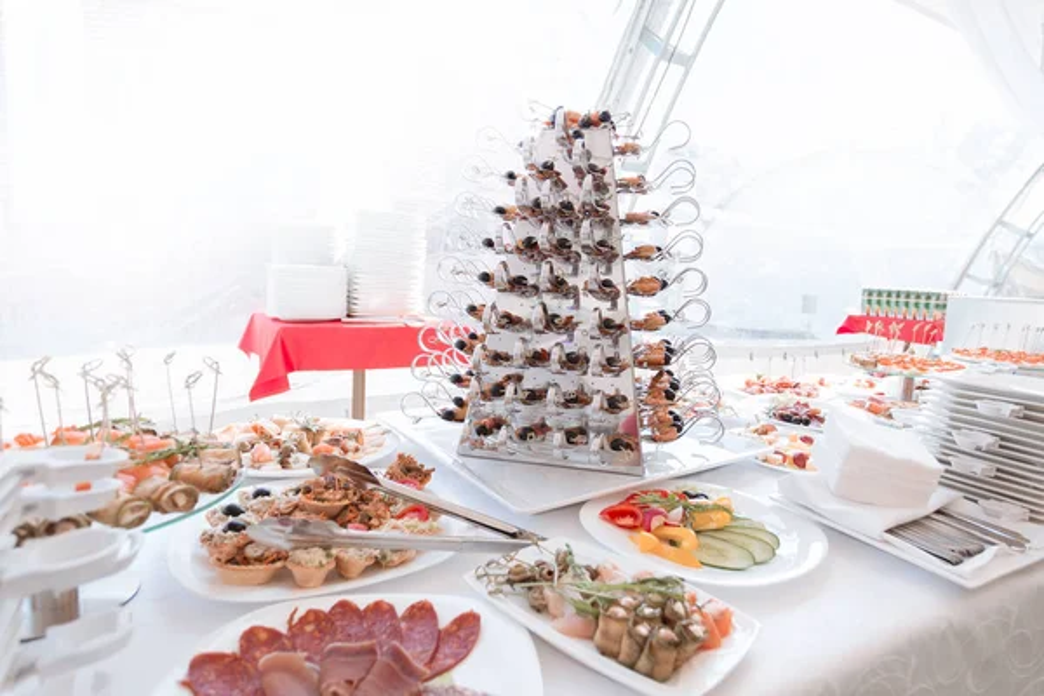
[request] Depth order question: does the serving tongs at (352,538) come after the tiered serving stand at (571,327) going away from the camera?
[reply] no
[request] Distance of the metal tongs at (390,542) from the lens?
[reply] ~73.5 cm
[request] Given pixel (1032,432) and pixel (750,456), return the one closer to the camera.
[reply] pixel (1032,432)
